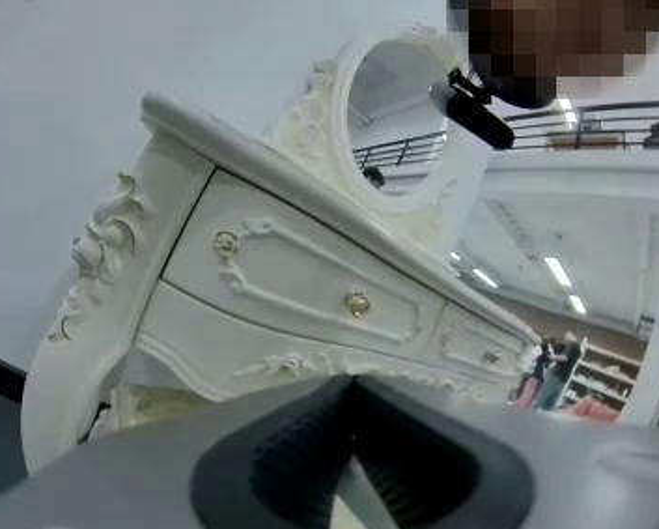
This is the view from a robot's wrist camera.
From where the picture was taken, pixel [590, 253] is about 127 in away.
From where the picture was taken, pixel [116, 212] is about 8 in away.
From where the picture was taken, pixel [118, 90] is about 18 in away.
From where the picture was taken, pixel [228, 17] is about 20 in away.
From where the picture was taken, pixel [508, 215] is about 145 in away.
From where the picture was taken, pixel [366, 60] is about 29 in away.
